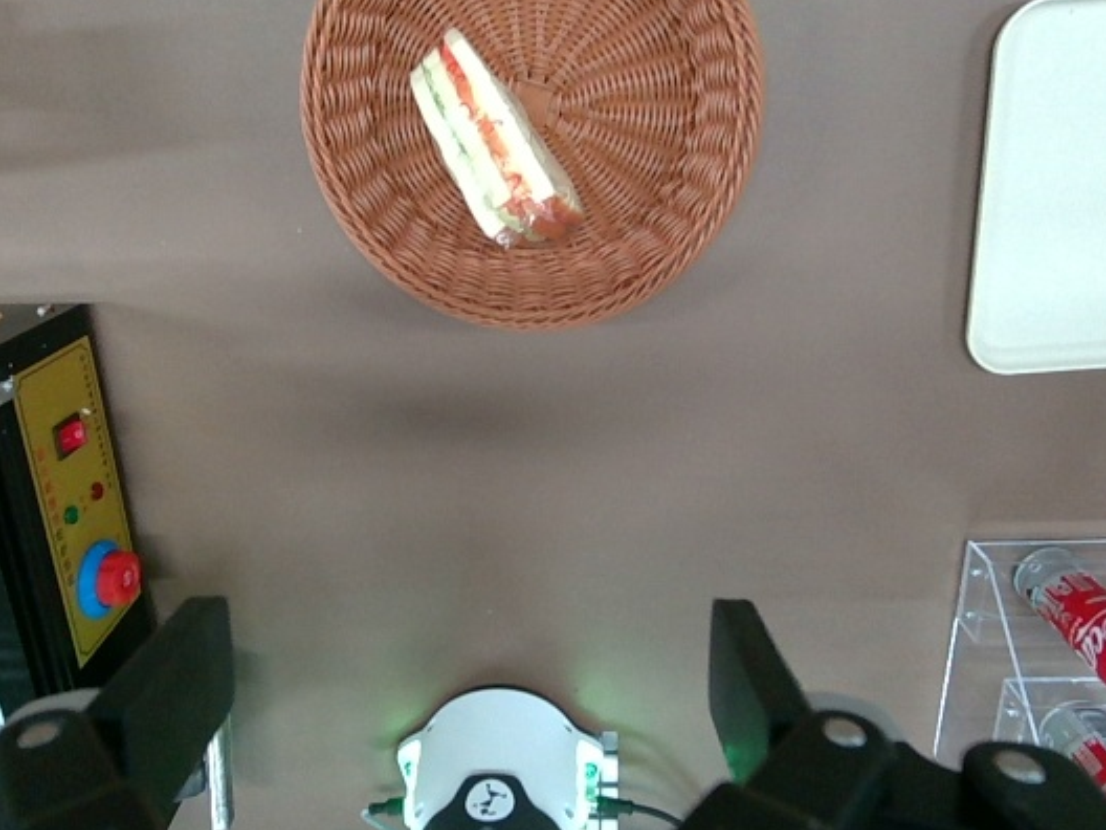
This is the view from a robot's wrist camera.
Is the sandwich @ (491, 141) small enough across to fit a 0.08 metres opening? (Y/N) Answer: Y
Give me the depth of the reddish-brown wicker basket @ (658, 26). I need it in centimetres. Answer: 53.6 centimetres
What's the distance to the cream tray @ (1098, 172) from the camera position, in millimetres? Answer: 569 millimetres
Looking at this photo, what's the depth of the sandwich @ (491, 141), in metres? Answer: 0.483 metres
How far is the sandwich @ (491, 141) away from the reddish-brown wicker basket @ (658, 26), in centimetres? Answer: 15.0 centimetres
